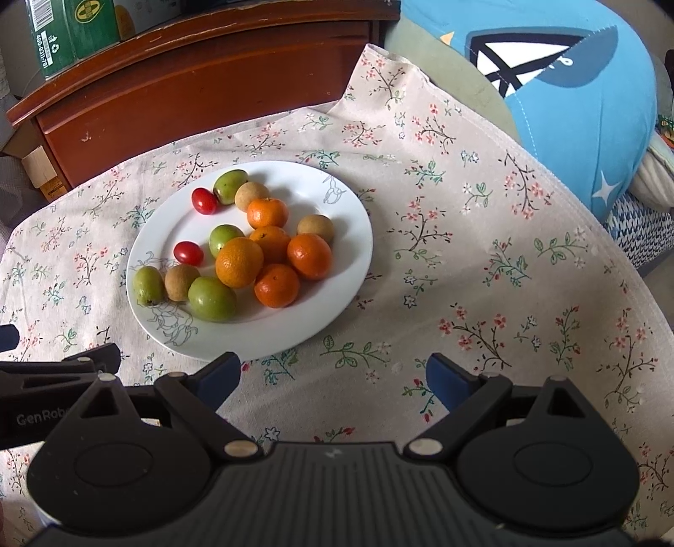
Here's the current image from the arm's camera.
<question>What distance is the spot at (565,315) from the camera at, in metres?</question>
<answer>About 0.200 m.</answer>
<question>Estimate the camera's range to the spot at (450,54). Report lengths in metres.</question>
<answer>About 0.220 m.</answer>
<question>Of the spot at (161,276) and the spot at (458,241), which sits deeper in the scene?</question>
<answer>The spot at (458,241).</answer>
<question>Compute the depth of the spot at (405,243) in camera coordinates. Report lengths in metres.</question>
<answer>About 0.254 m.</answer>
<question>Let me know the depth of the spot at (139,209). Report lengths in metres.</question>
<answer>About 0.286 m.</answer>
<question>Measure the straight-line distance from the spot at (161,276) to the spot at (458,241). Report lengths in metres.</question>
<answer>About 0.242 m.</answer>
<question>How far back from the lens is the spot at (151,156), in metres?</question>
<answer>About 0.326 m.</answer>
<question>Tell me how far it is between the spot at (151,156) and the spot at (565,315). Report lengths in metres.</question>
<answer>About 0.473 m.</answer>
